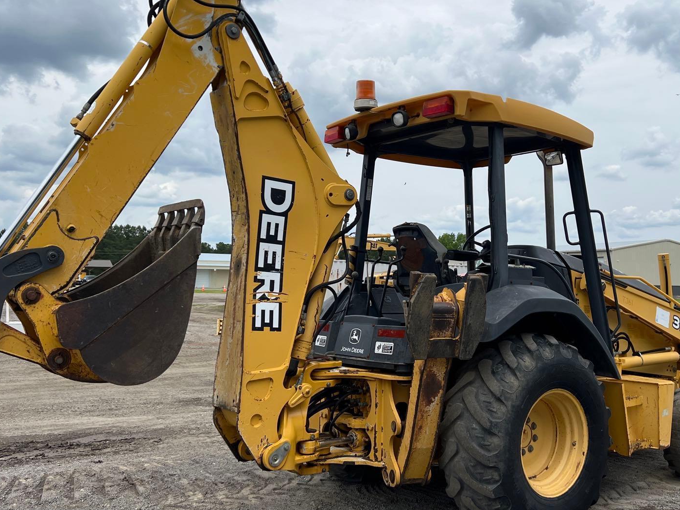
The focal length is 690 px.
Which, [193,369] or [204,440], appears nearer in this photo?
[204,440]

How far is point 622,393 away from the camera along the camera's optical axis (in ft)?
15.9

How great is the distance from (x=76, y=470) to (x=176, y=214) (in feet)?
8.93

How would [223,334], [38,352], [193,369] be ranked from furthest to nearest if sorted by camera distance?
[193,369], [223,334], [38,352]

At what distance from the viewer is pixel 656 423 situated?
199 inches

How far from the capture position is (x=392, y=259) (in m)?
4.86

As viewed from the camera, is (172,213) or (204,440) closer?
(172,213)

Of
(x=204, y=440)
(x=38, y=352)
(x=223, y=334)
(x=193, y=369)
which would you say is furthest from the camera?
(x=193, y=369)

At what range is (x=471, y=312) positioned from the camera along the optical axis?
12.4 feet

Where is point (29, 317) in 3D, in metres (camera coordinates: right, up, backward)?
(-1.45, -0.29, -3.39)

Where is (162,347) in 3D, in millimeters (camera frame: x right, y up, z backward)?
(-937, -492, -3764)

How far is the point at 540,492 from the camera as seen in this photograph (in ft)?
13.6

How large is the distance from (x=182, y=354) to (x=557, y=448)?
11.2m

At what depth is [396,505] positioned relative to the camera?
4.76 m

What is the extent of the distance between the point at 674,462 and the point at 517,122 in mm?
3080

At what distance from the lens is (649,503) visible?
477cm

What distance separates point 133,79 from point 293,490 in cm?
310

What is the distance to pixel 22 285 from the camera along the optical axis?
340cm

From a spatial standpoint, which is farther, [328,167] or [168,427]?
[168,427]

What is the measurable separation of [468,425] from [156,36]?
108 inches

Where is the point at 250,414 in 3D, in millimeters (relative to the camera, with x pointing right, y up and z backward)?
(-481, -863, -3791)

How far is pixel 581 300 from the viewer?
17.2 feet

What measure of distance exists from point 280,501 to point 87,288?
79.6 inches
